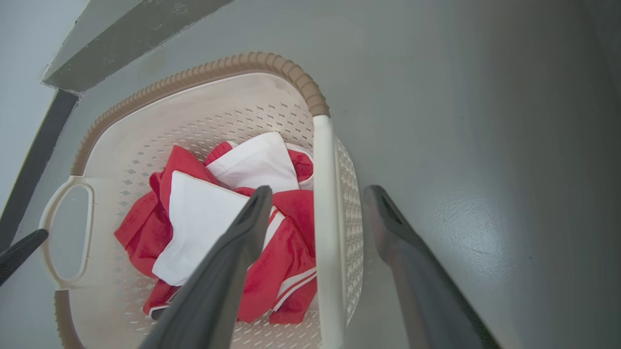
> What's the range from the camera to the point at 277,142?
Approximately 23.6 centimeters.
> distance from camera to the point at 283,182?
Approximately 24.5 centimeters.
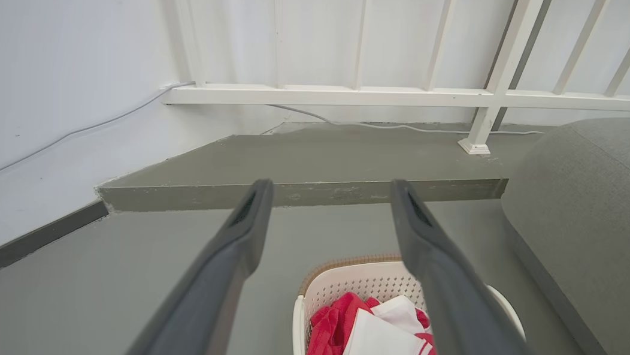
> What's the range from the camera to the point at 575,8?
Approximately 81.1 centimeters.
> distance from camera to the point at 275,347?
Approximately 49.1 centimeters.
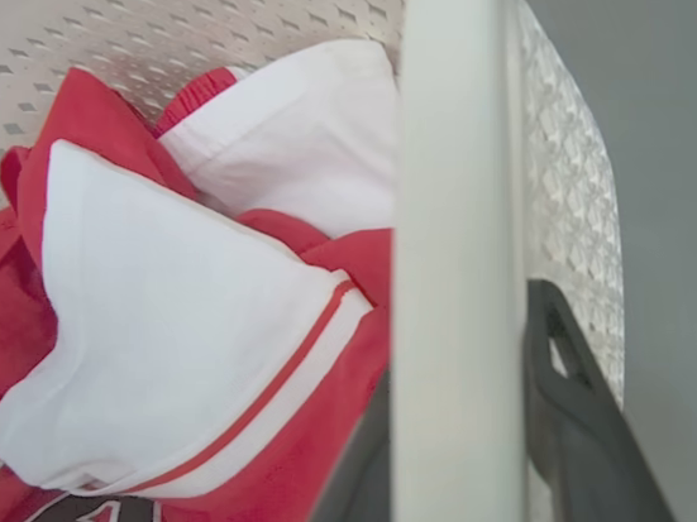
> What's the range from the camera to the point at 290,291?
Approximately 20.1 centimeters.
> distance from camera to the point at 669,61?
Approximately 21.0 centimeters.
